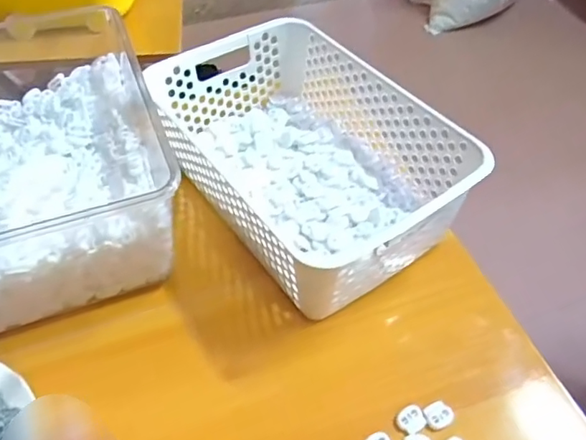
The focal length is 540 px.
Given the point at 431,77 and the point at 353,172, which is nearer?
the point at 353,172

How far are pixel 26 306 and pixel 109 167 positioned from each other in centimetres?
14.9

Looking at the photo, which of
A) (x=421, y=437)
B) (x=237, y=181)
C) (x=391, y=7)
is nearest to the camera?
(x=421, y=437)

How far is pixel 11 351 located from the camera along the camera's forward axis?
454 mm

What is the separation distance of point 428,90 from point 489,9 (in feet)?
1.395

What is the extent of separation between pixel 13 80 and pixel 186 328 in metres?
0.703

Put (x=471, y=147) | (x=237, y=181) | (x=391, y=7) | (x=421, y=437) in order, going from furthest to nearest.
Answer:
(x=391, y=7) > (x=237, y=181) > (x=471, y=147) > (x=421, y=437)

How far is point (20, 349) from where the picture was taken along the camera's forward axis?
45.7 centimetres

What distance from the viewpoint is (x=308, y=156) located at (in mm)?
569

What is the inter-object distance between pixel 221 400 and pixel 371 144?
12.06 inches

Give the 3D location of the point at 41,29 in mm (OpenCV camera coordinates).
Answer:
(-370, -280, 786)

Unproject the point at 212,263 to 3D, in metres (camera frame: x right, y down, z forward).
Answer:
(-0.079, 0.042, 0.532)

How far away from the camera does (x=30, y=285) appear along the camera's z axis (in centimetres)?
43.2

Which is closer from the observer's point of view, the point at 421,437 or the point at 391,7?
the point at 421,437

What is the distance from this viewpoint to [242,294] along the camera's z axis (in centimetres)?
50.8

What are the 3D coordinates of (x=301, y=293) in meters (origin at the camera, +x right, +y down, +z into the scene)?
(0.007, 0.062, 0.458)

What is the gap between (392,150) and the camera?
1.874ft

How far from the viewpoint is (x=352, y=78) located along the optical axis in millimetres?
571

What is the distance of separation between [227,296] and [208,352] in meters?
0.058

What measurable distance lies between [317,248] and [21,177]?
0.943 feet

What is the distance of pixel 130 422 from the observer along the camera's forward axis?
42.7cm

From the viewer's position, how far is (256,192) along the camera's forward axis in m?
0.536

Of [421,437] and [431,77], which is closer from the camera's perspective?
[421,437]
